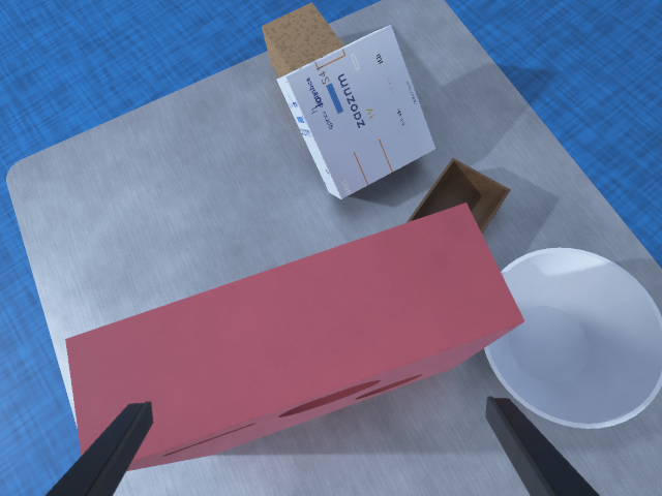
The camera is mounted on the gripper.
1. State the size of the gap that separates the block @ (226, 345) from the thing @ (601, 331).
1.3 cm.
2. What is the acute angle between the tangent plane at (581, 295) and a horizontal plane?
57 deg.
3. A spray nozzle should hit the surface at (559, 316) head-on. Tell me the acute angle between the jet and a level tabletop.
90 deg.
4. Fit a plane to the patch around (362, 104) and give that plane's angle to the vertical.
49 deg.
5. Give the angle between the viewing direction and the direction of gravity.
21 deg.
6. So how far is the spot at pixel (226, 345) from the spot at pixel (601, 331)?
27.0 cm.
